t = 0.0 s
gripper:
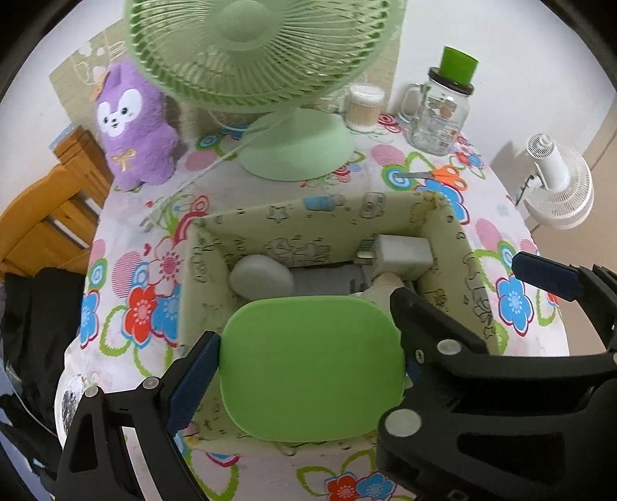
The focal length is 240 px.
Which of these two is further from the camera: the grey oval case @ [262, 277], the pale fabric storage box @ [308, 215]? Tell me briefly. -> Probably the grey oval case.
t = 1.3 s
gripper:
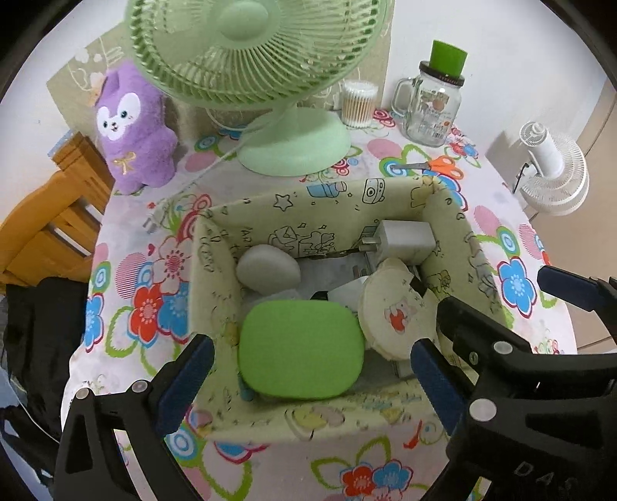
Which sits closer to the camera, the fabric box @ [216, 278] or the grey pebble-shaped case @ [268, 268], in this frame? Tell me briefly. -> The fabric box, it seems.
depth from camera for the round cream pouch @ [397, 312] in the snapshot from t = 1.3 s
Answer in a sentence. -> It's roughly 16.5 cm from the lens.
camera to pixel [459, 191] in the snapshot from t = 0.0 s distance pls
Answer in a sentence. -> It's about 29.3 cm away.
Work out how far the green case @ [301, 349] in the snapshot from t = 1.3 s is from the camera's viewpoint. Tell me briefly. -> Roughly 16.2 cm from the viewpoint.
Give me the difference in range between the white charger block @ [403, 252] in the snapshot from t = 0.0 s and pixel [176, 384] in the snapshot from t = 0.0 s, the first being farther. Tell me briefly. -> Looks like 10.7 cm.
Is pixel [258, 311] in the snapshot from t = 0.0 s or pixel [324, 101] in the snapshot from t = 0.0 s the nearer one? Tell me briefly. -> Pixel [258, 311] in the snapshot from t = 0.0 s, it seems.
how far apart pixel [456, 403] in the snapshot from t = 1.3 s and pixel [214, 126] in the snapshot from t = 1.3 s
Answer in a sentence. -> I'd say 47.7 cm.
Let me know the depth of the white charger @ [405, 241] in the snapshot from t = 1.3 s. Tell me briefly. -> Roughly 17.7 cm from the viewpoint.
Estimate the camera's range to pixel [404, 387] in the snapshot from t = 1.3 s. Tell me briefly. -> Around 14.3 cm.
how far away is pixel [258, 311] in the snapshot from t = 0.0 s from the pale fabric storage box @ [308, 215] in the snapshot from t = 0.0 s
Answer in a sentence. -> It comes to 7.9 cm.
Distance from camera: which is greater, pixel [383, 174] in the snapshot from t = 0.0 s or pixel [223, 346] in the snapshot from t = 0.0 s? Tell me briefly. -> pixel [383, 174] in the snapshot from t = 0.0 s
